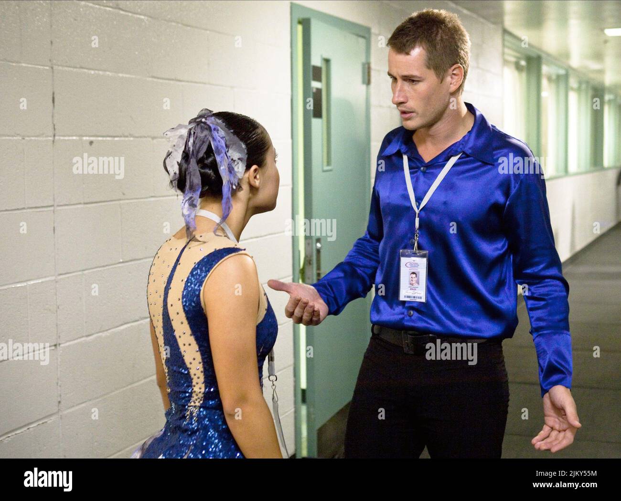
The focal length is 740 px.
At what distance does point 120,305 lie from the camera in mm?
2449

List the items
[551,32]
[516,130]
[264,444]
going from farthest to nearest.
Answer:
[516,130] > [551,32] > [264,444]

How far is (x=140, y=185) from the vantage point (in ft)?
8.28

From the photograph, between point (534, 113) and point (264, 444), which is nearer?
point (264, 444)

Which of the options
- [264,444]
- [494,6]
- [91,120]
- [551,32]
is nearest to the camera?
[264,444]

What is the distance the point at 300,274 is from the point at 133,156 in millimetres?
1389

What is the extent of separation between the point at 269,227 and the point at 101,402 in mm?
1226

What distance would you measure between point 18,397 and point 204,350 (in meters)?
0.90

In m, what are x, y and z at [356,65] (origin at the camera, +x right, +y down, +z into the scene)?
(0.25, -1.01, 4.02)

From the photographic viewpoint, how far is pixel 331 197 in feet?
12.5

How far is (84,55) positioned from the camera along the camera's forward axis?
2.24 m

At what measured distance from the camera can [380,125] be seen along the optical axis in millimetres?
4453

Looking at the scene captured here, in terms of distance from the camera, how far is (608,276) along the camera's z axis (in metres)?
9.53

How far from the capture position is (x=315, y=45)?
3.54 meters

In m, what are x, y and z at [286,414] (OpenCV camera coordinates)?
(-0.11, 0.78, 3.52)

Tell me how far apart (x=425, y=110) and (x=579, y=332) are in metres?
5.32

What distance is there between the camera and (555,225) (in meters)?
9.15

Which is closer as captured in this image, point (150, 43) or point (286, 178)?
point (150, 43)

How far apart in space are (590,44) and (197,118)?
8194mm

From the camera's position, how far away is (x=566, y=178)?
1009 cm

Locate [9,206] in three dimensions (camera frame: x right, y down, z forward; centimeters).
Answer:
(-83, -12, 203)

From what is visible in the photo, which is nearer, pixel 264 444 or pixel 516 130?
pixel 264 444

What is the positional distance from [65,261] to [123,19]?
811mm
